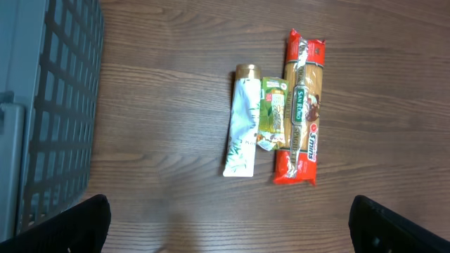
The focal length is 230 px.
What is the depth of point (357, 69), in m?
0.531
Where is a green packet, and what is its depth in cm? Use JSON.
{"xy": [271, 140], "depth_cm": 42.8}
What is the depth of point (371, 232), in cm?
7.5
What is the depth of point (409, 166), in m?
0.540
